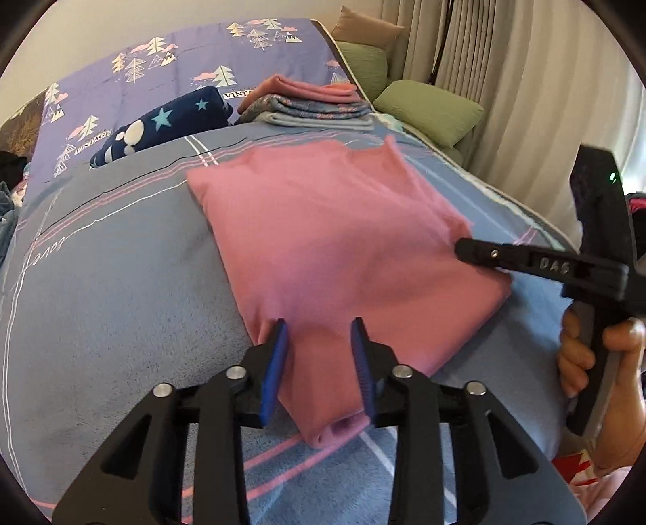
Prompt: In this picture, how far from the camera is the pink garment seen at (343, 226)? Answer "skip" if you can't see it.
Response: Around 16.7 cm

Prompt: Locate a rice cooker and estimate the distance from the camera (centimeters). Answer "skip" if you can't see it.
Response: skip

